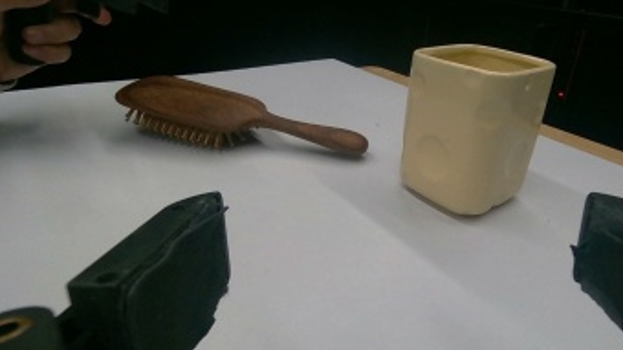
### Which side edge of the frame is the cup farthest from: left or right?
left

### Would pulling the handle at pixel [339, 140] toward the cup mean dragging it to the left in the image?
no

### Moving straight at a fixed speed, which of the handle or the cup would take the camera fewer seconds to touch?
the cup

